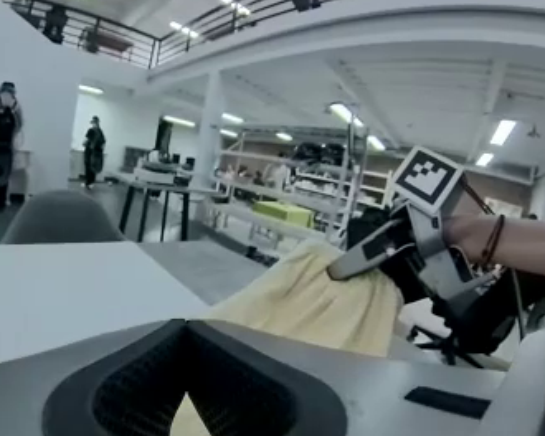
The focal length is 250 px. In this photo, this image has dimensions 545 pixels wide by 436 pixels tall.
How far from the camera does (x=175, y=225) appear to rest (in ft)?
10.997

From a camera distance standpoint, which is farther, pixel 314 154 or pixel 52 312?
pixel 314 154

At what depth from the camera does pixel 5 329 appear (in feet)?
0.561

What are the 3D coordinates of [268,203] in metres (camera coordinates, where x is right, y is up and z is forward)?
(-0.060, 0.221, 4.050)

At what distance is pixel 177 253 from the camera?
1.854 feet

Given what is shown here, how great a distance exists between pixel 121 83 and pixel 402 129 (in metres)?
6.272

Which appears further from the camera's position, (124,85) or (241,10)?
(124,85)

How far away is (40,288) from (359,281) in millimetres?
451

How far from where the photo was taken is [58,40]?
3085 millimetres

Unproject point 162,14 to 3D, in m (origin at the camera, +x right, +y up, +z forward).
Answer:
(-2.822, 6.197, 5.604)

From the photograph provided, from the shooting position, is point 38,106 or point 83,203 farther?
point 38,106

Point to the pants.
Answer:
[316,296]

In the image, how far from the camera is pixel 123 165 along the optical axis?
18.454 ft

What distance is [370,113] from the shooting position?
4.418 metres

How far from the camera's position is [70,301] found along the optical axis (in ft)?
0.895

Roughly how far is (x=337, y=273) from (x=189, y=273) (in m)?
0.302

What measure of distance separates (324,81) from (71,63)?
3.753 metres

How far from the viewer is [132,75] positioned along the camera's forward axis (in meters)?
4.344
